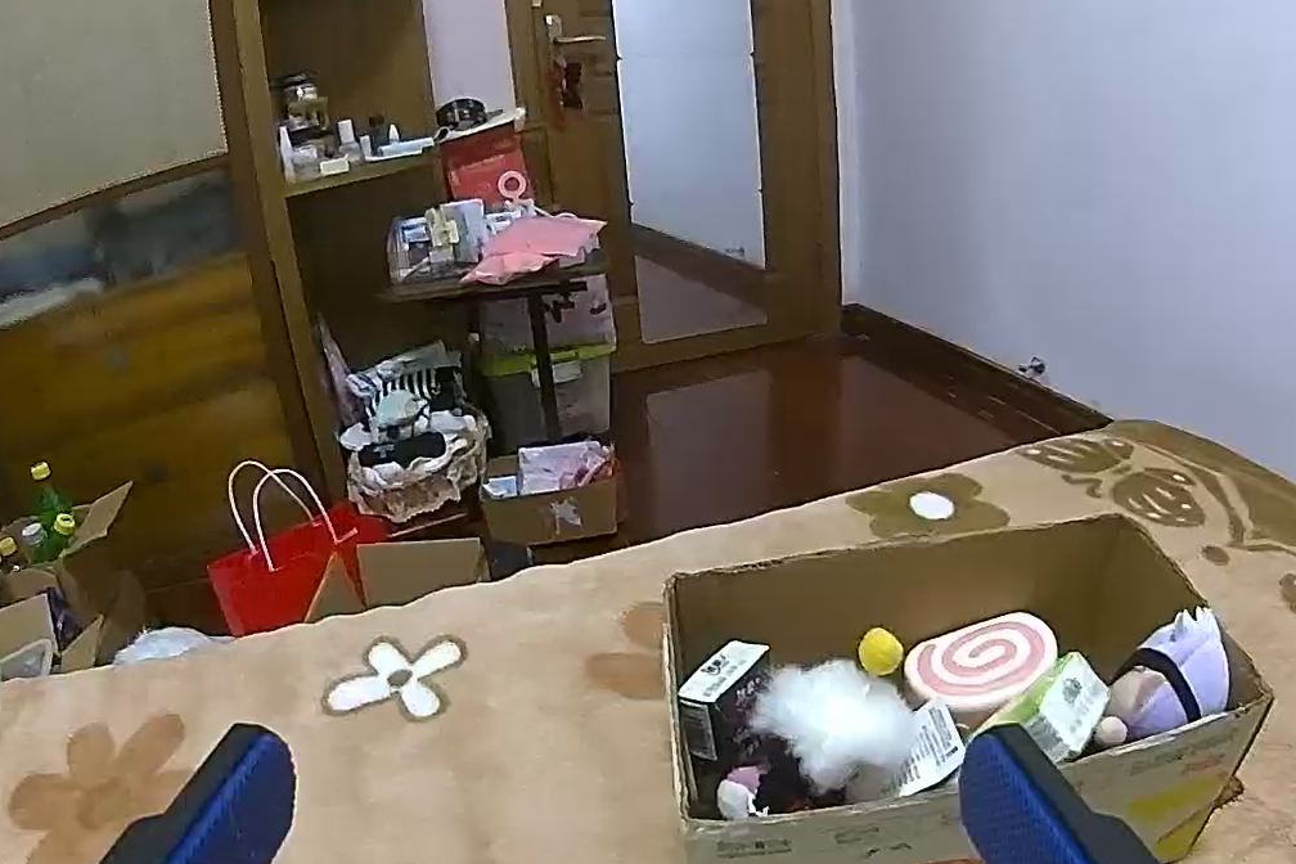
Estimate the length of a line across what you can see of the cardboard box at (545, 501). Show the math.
Actual size ≈ 25.4 cm
Endpoints: (481, 501), (624, 501)
Size in the image = 624 - 481 = 143 px
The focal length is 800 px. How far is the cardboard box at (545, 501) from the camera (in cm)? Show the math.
Distance from the camera = focal length × actual size / size in the image = 800 × 25.4 / 143 = 142.1 cm
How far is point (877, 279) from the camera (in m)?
2.224
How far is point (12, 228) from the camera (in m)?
1.005
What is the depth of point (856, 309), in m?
2.342
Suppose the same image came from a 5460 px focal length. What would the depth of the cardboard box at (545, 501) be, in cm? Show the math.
Distance from the camera = focal length × actual size / size in the image = 5460 × 25.4 / 143 = 969.8 cm
